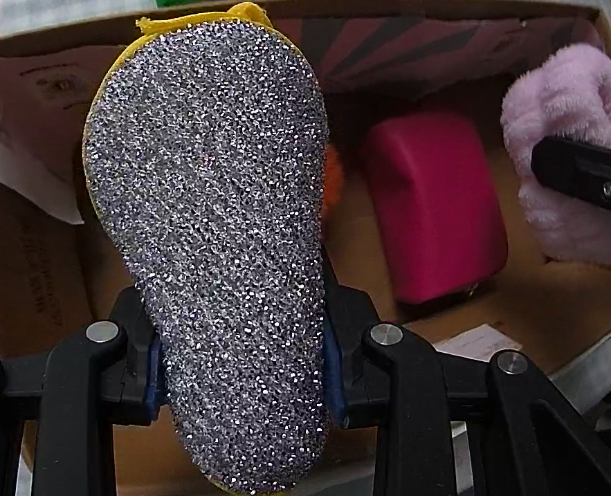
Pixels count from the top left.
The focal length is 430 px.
How far away does the spot at (x=79, y=149) sit from the point where this was shot? -> roughly 19.4 cm
Judging by depth only, is the spot at (x=60, y=337) nearer to the viewer than the spot at (x=344, y=393)? -> no
Which is closest to the camera between the spot at (x=185, y=119) and the spot at (x=360, y=3)? -> the spot at (x=185, y=119)
